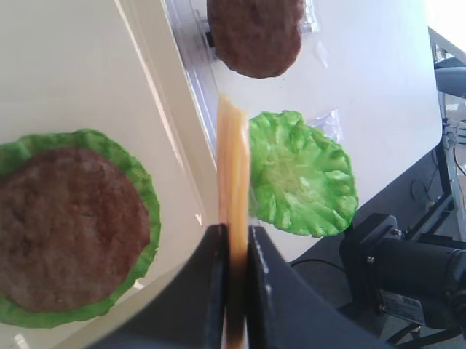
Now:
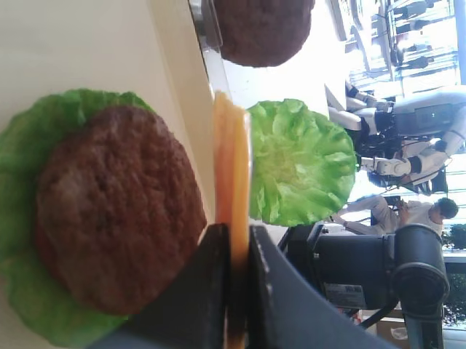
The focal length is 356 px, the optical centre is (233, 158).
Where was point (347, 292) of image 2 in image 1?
[405, 304]
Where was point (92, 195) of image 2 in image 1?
[6, 226]
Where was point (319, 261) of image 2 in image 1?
[375, 265]
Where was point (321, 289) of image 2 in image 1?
[376, 295]
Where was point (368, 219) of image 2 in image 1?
out of view
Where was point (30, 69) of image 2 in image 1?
[9, 114]
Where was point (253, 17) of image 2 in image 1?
[244, 28]
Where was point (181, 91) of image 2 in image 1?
[172, 107]
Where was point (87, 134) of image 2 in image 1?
[8, 179]
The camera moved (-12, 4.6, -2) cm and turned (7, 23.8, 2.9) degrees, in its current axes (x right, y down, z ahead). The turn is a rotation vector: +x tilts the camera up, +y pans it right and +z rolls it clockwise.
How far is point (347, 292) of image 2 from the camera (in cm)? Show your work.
In image 1: (405, 304)
Lens distortion: small
Without the rotation = (405, 304) rotated by (-7, -23.8, -2.9) degrees = (257, 334)
Disparity in x = 257 - 347 = -90 px
Pixels from centre = 257 - 233 = 24 px
Depth = (focal length * move right - pixels from centre * move ahead) / disparity = (356 * (-12) - 24 * (-2)) / (-90) = (-4272 - (-48)) / (-90) = -4224 / (-90) = 46.9 cm
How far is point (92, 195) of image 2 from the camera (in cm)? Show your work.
In image 1: (6, 226)
Lens distortion: small
Without the rotation = (6, 226) rotated by (-7, -23.8, -2.9) degrees = (-315, 347)
Disparity in x = -315 - 92 = -407 px
Pixels from centre = -315 - 233 = -548 px
Depth = (focal length * move right - pixels from centre * move ahead) / disparity = (356 * (-12) - (-548) * (-2)) / (-407) = (-4272 - 1096) / (-407) = -5368 / (-407) = 13.2 cm
